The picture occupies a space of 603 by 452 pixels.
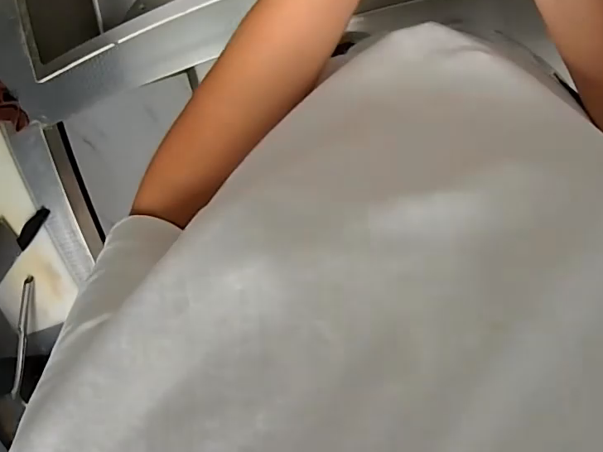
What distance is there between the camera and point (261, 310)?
0.228 meters

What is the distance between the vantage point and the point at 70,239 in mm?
910

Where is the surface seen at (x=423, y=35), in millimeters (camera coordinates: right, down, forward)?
(87, -142, 354)

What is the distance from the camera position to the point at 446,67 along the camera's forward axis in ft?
1.078

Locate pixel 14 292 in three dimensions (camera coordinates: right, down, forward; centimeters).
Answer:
(-62.5, 14.3, 96.9)

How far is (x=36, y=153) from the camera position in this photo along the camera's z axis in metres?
0.846

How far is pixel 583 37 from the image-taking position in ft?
0.972

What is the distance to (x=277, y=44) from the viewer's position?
1.085ft

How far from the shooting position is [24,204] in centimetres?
88.4

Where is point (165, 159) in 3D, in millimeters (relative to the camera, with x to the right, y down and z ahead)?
(-103, -49, 373)

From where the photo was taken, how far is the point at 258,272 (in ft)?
0.782

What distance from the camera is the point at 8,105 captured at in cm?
79.3
